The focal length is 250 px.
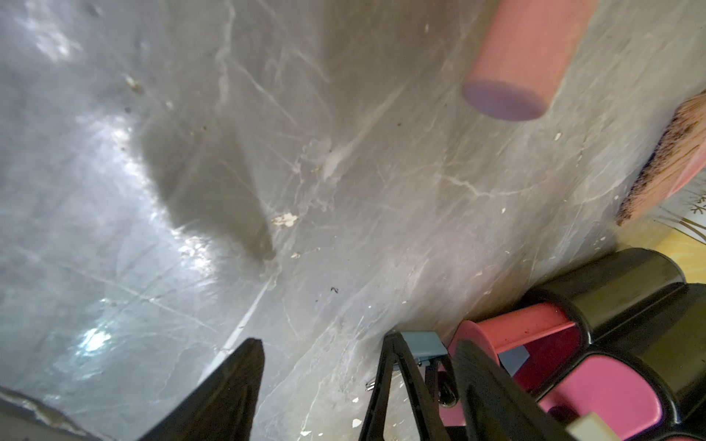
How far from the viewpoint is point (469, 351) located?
8.3cm

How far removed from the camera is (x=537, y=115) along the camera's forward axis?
0.076 meters

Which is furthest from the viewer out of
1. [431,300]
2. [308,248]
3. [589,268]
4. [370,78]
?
[589,268]

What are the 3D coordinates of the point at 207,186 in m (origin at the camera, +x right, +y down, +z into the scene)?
(-0.050, -0.009, 0.085)

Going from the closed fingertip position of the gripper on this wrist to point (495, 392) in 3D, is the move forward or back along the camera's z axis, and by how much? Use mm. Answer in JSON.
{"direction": "back", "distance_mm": 28}

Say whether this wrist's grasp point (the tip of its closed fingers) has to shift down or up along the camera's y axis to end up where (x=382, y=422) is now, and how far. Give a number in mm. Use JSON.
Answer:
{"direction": "down", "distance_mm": 81}

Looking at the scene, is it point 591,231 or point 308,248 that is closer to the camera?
point 308,248

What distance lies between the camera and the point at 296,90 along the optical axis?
8.0 cm

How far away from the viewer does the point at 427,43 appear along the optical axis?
0.290ft

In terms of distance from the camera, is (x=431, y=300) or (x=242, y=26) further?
(x=431, y=300)

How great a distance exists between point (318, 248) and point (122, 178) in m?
0.074

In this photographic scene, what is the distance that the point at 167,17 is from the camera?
61mm

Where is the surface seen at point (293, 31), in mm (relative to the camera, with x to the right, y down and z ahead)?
(-18, -50, 72)

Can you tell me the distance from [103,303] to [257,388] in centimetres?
6.5

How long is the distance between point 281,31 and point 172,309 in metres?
0.109

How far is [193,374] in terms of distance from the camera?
131mm

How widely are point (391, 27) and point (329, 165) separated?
0.159 ft

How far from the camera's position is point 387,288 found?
6.32 inches

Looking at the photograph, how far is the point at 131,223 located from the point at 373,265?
107 millimetres

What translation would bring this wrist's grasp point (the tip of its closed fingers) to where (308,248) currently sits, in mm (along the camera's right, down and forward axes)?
(-22, -35, 21)

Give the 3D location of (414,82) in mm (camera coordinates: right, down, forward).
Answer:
(23, -47, 94)

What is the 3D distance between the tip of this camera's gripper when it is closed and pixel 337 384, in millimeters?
140

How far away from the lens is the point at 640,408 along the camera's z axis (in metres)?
0.198

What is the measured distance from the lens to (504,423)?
0.061 meters

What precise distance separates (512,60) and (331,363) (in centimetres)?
19.4

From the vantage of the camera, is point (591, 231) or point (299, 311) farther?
point (591, 231)

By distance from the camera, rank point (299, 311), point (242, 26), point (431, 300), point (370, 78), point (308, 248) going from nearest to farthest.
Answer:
point (242, 26) → point (370, 78) → point (308, 248) → point (299, 311) → point (431, 300)
